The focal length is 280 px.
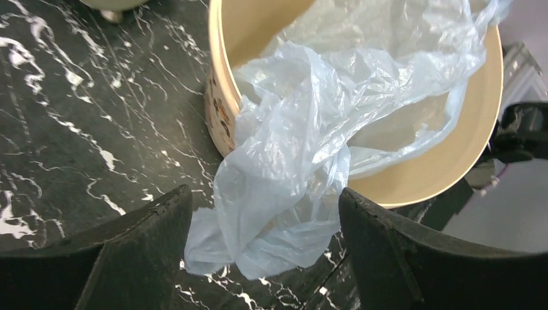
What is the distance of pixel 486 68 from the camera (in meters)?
0.234

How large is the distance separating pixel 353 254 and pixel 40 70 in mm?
412

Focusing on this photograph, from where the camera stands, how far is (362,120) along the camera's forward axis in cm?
15.2

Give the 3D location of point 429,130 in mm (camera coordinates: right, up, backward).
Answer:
(104, 18, -180)

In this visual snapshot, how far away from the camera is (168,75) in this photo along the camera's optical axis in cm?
38.4

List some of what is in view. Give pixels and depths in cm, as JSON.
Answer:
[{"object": "trash bin", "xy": [446, 175], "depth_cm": 21.4}, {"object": "trash bag", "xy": [304, 135], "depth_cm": 13.7}]

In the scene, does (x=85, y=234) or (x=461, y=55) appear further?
(x=461, y=55)

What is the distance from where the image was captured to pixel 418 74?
0.563 ft

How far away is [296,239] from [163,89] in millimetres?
316

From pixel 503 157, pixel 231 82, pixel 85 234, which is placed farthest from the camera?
pixel 503 157

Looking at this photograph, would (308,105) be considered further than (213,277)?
No

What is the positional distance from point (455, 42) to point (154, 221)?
8.98 inches

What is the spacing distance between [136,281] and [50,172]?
334mm

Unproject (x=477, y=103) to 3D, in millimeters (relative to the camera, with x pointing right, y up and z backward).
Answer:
(178, 47, -235)

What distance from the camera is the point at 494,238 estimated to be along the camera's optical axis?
0.550 meters

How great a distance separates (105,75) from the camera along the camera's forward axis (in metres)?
0.360

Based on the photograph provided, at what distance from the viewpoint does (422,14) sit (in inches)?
8.61

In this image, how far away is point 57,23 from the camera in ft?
1.139
